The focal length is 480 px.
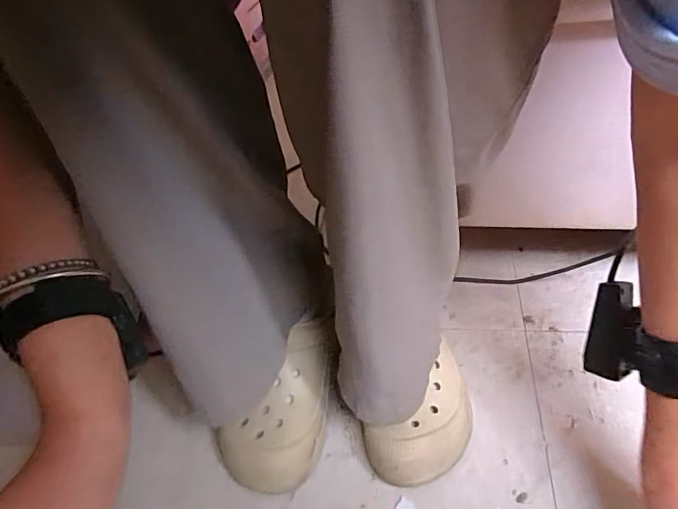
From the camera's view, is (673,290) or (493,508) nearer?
(673,290)

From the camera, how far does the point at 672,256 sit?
268 mm

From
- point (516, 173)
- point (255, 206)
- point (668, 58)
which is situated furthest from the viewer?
point (516, 173)

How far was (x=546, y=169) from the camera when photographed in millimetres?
479

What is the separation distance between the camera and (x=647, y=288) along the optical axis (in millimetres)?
295

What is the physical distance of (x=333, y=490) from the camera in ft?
1.473

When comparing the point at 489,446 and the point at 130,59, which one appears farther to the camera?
the point at 489,446

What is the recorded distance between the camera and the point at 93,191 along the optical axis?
0.283 meters

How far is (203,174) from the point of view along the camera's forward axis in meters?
0.335

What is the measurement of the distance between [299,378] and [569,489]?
0.253m

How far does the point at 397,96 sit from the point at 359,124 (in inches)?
0.82

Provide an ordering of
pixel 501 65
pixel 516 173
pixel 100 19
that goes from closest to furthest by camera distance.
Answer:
1. pixel 501 65
2. pixel 100 19
3. pixel 516 173

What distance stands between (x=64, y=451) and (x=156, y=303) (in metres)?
0.100

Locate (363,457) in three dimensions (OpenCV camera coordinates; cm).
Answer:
(2.4, 18.7, 46.5)

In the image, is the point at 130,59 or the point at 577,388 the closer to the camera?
the point at 130,59

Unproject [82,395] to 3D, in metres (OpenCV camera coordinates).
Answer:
(-0.132, 0.072, 0.266)

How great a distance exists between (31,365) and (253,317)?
0.166 metres

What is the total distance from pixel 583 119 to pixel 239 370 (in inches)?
15.00

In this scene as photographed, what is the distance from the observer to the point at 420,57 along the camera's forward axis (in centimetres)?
18.8

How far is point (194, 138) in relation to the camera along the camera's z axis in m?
0.314

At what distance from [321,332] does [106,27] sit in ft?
1.078

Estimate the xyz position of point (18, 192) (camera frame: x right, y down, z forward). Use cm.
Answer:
(-18.3, -3.6, 28.7)

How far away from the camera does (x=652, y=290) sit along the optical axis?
28.9 cm
